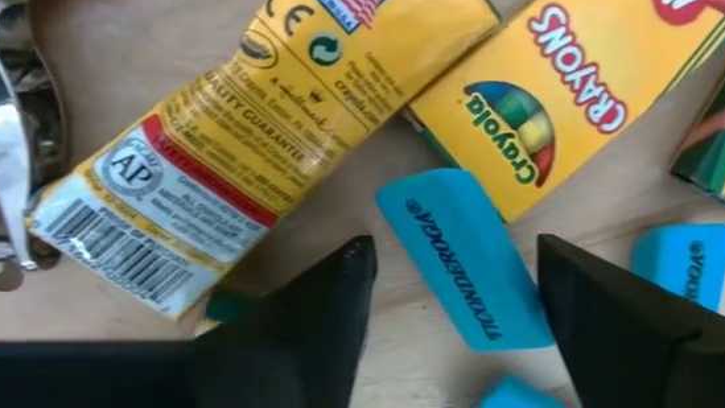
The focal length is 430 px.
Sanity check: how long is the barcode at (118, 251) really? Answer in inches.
Probably 1.0 in.
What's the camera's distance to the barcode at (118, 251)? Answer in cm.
Roughly 8.6 cm.
